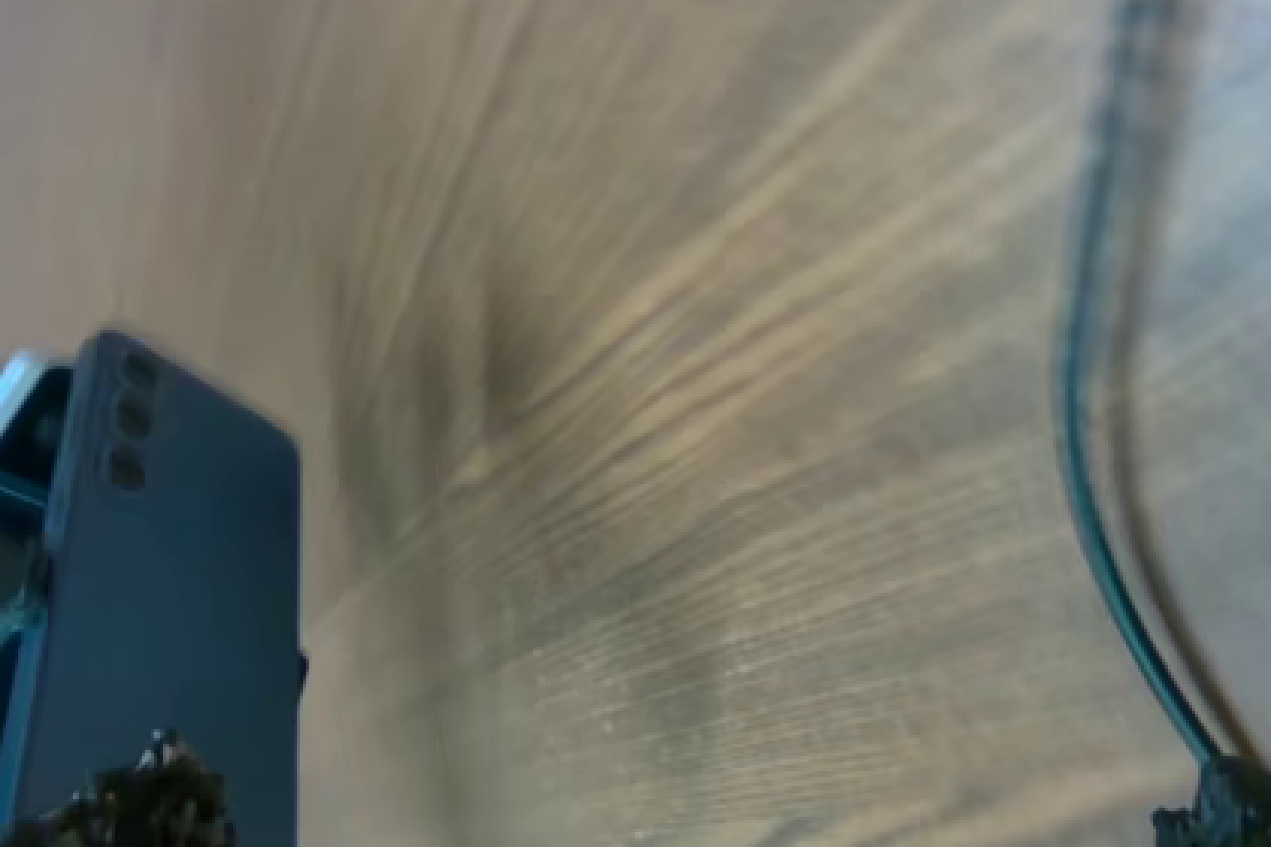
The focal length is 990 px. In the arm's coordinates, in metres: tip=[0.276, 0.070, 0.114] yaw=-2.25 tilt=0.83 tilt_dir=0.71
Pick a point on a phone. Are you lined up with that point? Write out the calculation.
Phone: pixel (10, 431)
Spot straight below the gripper: (1236, 500)
Error right in the image ~ -0.287 m
Error up in the image ~ -0.020 m (measured parallel to the ground, though from here the point appears above the landing spot)
Image right, in the arm's axes = (cos(yaw), sin(yaw)) = (cos(-2.25), sin(-2.25)) = (-0.628, -0.778)
Image up, in the arm's axes = (-sin(yaw), cos(yaw)) = (0.778, -0.628)
Move = error right * image right + error up * image up = -0.287 * (-0.628, -0.778) + (-0.020) * (0.778, -0.628) = (0.165, 0.236) m
Target = tip + move = (0.276, 0.070) + (0.165, 0.236) = (0.441, 0.306) m
Length of the move = sqrt(0.165**2 + 0.236**2) = 0.288 m
Lined up (within 0.02 m)? 0.288 >= 0.02, so no
